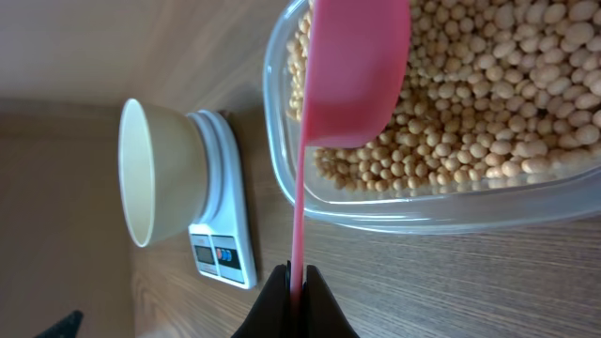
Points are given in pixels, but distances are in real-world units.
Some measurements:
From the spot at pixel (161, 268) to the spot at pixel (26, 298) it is 51.2 cm.
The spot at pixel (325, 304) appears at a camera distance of 6.8 cm.
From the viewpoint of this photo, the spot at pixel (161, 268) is 66.5 cm away.
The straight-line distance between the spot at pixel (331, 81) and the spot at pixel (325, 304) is 7.4 cm.
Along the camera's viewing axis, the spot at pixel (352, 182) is 16.2 cm out.
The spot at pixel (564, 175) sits 9.8 cm from the camera.
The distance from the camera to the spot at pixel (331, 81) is 10.9 cm.
